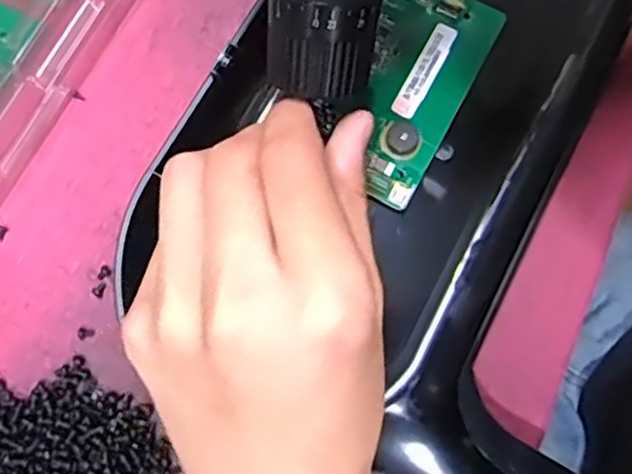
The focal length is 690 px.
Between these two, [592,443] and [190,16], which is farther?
[592,443]

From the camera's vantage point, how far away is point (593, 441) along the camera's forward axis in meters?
0.49

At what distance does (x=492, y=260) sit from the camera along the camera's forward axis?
0.987ft

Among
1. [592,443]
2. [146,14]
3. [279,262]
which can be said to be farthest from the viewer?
[592,443]

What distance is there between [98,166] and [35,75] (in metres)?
0.05

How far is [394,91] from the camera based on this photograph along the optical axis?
31.0 cm

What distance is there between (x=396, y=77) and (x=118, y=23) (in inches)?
5.38

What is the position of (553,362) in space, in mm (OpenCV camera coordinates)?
(97, 49, 301)

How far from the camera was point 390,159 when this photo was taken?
30.3cm

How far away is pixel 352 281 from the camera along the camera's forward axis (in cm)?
17.5

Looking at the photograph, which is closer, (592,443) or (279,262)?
(279,262)

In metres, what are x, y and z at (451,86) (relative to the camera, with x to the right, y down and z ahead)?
(0.060, -0.068, 0.304)

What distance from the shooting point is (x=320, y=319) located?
17.2 centimetres

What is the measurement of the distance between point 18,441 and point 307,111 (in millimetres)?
182

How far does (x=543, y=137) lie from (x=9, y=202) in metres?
0.24

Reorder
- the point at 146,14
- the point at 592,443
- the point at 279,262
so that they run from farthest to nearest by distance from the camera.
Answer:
1. the point at 592,443
2. the point at 146,14
3. the point at 279,262

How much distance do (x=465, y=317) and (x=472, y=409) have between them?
0.116 feet

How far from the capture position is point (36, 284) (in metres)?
0.30

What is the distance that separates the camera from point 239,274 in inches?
6.99

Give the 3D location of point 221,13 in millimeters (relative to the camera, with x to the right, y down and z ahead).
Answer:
(-46, -110, 322)

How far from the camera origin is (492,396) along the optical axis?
0.30 metres

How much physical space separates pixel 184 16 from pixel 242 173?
6.53 inches
